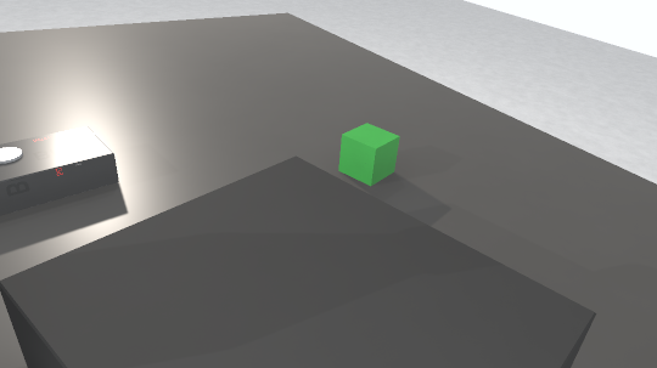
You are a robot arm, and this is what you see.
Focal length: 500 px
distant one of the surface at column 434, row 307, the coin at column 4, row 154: the coin at column 4, row 154
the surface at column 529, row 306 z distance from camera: 9 inches
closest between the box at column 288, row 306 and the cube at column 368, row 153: the box
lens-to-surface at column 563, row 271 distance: 13 inches
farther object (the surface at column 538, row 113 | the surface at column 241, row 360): the surface at column 538, row 113
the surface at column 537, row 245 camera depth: 14 inches
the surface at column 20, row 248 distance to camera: 13 inches
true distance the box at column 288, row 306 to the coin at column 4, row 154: 11 inches
